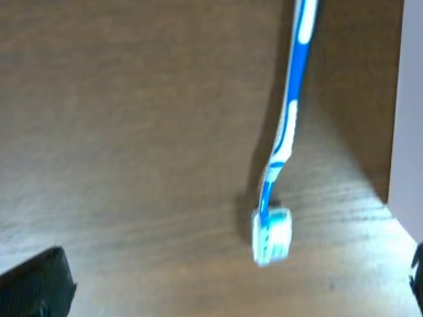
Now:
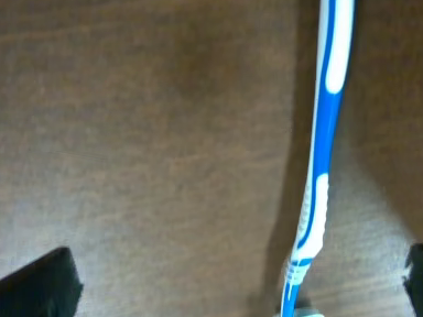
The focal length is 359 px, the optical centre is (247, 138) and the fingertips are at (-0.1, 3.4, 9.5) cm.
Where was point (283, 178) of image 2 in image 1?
[267, 106]
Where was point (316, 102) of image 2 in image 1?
[292, 51]
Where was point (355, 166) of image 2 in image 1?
[317, 101]
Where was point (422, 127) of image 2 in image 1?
[363, 76]
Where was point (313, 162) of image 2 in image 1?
[287, 92]
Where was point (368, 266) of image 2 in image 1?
[323, 178]
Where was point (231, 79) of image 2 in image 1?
[236, 32]
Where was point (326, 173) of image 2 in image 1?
[296, 100]
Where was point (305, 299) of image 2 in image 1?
[277, 200]
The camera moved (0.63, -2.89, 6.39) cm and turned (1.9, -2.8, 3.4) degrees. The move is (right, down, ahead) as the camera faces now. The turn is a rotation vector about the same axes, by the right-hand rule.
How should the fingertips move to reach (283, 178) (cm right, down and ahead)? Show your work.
In image 1: (267, 106)
Lens distortion: small
Corrected for the turn = (267, 106) rotated by (-1.9, 2.8, -3.4) degrees = (283, 116)
Shift in y = 116 - 178 = -62 px
Pixels from centre = 116 - 138 = -22 px
Depth = (focal length * move down - pixels from centre * move ahead) / shift = (359 * (-2.89) - (-22) * 6.39) / (-62) = (-1037.51 - (-140.58)) / (-62) = -896.93 / (-62) = 14.5 cm
Right of the camera = (x - centre x) * depth / focal length = (283 - 247) * 14.5 / 359 = 1.5 cm
Down from the camera = (y - centre y) * depth / focal length = (178 - 138) * 14.5 / 359 = 1.6 cm
From the fingertips = (right, down, depth) - fingertips = (1.5, 1.6, 14.5) - (-0.1, 3.4, 9.5) = (1.6, -1.8, 5.0) cm
Between the fingers? no
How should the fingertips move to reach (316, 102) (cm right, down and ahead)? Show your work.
In image 1: (292, 51)
Lens distortion: small
Corrected for the turn = (292, 51) rotated by (-1.9, 2.8, -3.4) degrees = (305, 60)
Shift in y = 60 - 102 = -42 px
Pixels from centre = 60 - 138 = -78 px
Depth = (focal length * move down - pixels from centre * move ahead) / shift = (359 * (-2.89) - (-78) * 6.39) / (-42) = (-1037.51 - (-498.42)) / (-42) = -539.09 / (-42) = 12.8 cm
Right of the camera = (x - centre x) * depth / focal length = (316 - 247) * 12.8 / 359 = 2.5 cm
Down from the camera = (y - centre y) * depth / focal length = (102 - 138) * 12.8 / 359 = -1.3 cm
From the fingertips = (right, down, depth) - fingertips = (2.5, -1.3, 12.8) - (-0.1, 3.4, 9.5) = (2.6, -4.7, 3.3) cm
Between the fingers? no
